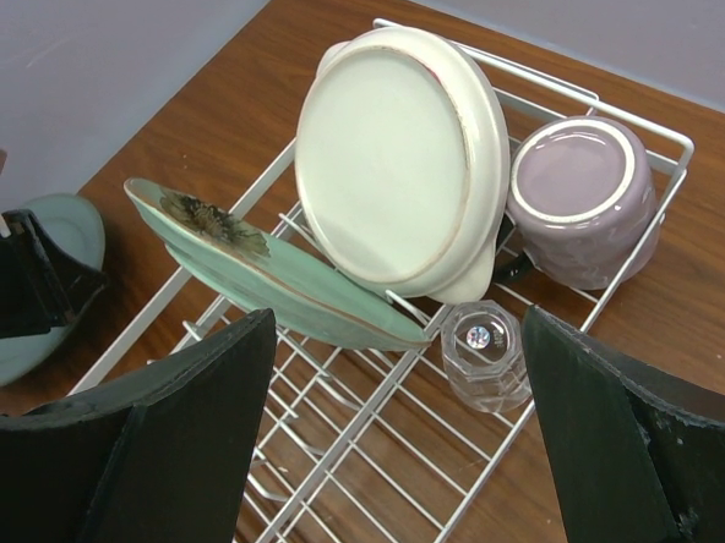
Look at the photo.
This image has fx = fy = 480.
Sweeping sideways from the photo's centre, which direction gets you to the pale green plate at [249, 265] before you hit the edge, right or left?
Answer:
left
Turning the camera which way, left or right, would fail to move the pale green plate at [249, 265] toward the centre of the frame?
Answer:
right
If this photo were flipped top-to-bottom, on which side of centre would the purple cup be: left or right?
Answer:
right
